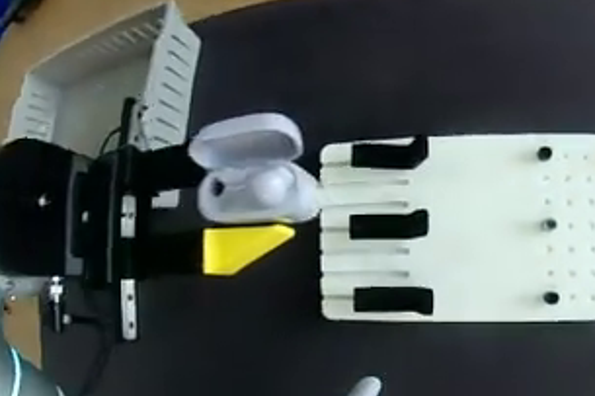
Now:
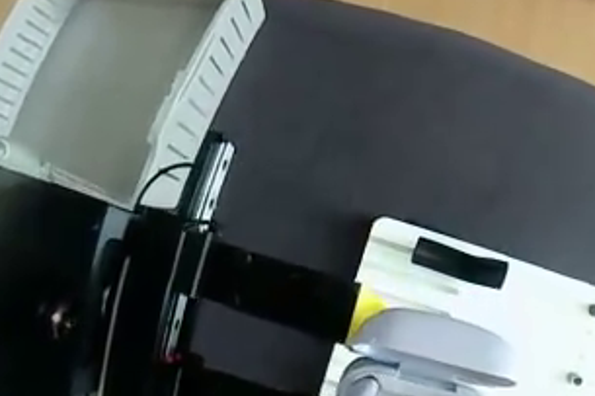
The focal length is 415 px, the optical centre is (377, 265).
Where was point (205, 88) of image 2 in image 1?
[169, 108]
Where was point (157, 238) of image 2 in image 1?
[107, 166]
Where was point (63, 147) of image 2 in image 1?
hidden
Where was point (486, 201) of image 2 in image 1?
[409, 101]
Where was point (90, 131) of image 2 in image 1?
hidden
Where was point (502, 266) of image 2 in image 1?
[423, 143]
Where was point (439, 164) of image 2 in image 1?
[361, 89]
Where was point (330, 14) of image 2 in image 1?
[247, 18]
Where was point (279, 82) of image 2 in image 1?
[225, 83]
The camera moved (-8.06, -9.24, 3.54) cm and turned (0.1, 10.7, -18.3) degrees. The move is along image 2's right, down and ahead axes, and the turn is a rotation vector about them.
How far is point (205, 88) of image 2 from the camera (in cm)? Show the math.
Match in image 1: (169, 108)
Lens distortion: too large to triangulate
Depth by eye ≈ 30.2 cm
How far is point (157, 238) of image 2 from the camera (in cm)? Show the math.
Match in image 1: (107, 166)
Lens distortion: too large to triangulate
Depth by eye ≈ 11.8 cm
